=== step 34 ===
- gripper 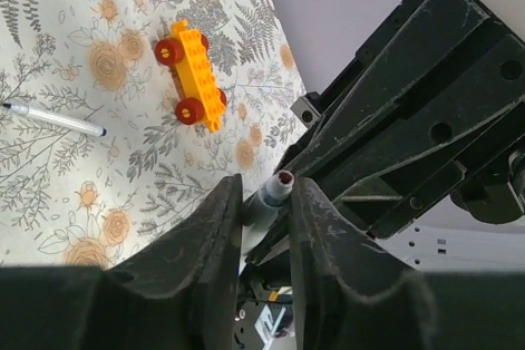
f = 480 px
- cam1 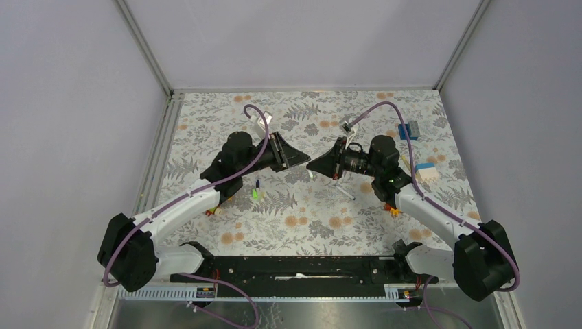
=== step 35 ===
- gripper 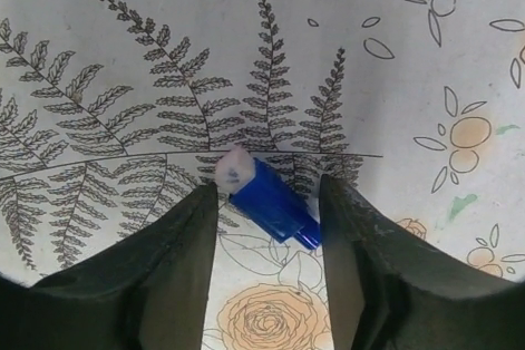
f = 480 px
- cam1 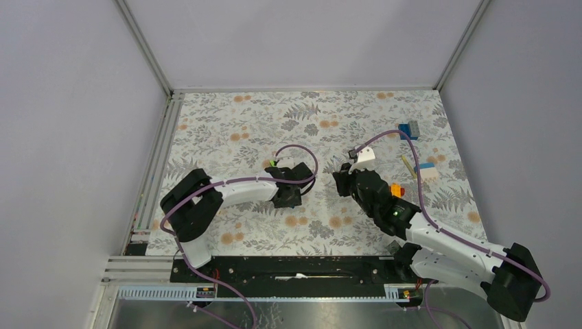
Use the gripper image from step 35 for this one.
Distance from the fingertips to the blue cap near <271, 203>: 6 mm.
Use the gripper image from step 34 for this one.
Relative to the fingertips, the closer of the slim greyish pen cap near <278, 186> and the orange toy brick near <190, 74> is the slim greyish pen cap.
